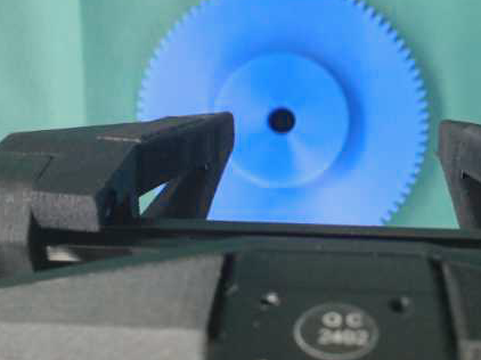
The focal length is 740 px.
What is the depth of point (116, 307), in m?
0.09
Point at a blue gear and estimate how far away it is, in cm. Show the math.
Location: (317, 81)
Edges: (139, 95), (425, 105)
Size in pixels = sqrt((425 - 139)^2 + (105 - 95)^2) = 286 px
Physical size ≈ 11.3 cm
Depth = focal length * physical size / size in pixels = 740 * 11.3 / 286 = 29.2 cm
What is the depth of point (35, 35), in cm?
29.8
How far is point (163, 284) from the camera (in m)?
0.09
